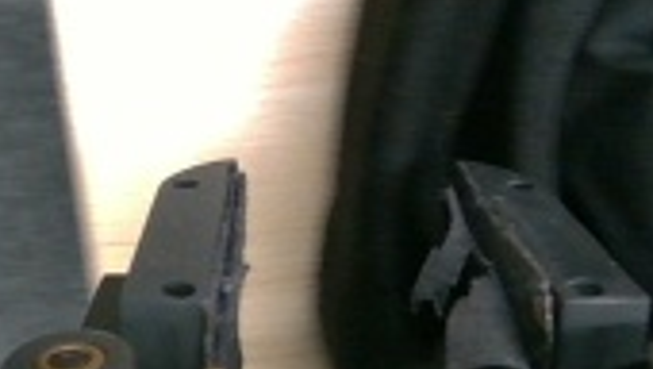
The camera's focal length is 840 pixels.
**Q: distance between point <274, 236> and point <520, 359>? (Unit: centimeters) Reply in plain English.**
As the crow flies, point <274, 236> to point <520, 359> is 8.5cm.

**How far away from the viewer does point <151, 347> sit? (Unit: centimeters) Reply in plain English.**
The camera is separated from point <151, 347> by 7.6cm.

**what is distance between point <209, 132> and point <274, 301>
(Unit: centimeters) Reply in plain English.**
The segment joining point <209, 132> and point <274, 301> has a length of 3.5cm.

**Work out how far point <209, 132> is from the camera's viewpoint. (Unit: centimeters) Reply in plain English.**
Point <209, 132> is at a depth of 16.0cm.

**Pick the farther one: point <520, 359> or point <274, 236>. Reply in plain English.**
Of point <520, 359> and point <274, 236>, the camera is farther from point <274, 236>.

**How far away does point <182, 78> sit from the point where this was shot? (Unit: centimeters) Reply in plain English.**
The range from the camera to point <182, 78> is 15.9cm.

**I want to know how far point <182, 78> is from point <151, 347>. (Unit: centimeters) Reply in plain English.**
A string stretched from point <182, 78> to point <151, 347> would measure 9.1cm.

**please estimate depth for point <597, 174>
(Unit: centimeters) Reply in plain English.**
The range from the camera to point <597, 174> is 15.8cm.

